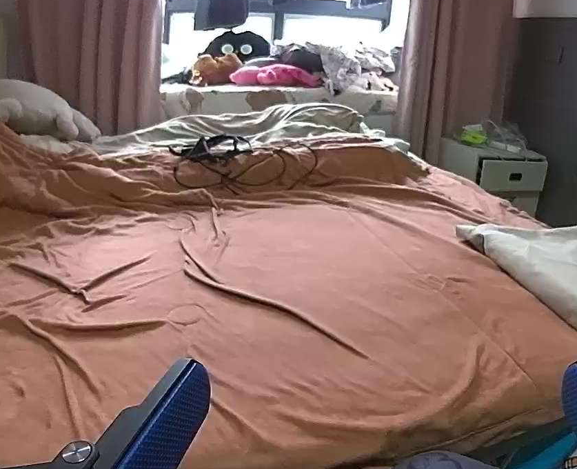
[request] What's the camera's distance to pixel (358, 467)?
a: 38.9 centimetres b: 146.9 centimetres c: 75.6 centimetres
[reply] a
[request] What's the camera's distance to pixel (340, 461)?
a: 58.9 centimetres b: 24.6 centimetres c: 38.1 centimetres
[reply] c
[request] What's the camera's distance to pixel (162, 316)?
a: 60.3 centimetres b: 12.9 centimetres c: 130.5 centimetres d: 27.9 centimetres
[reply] a
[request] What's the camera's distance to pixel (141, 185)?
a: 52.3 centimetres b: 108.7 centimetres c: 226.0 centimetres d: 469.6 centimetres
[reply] b
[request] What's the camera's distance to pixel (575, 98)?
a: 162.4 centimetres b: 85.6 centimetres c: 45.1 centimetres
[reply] a
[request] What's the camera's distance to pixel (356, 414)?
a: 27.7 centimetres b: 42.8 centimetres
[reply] b
